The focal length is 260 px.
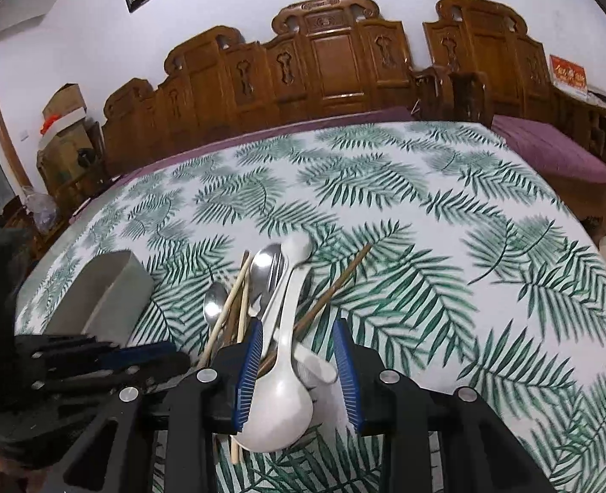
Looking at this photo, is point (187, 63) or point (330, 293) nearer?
point (330, 293)

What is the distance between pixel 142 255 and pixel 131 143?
163.3 cm

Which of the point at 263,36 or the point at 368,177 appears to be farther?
the point at 263,36

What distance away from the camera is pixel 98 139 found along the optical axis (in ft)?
4.971

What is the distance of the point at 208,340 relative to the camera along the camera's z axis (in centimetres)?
21.4

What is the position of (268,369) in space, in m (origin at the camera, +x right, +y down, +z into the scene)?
(-0.025, 0.090, 0.177)

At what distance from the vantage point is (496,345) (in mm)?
147

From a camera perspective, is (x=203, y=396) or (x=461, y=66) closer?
(x=203, y=396)

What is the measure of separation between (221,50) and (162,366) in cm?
150.6

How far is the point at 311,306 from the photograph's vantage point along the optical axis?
220mm

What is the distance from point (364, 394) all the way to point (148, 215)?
21.33 inches

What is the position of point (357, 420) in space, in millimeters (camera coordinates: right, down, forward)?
(16, 51, 64)

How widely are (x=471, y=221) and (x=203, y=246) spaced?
33.0cm

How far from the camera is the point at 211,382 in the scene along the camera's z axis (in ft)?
0.231

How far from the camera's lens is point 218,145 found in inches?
48.41

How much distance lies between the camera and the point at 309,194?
0.366m

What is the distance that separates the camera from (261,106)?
1192 mm
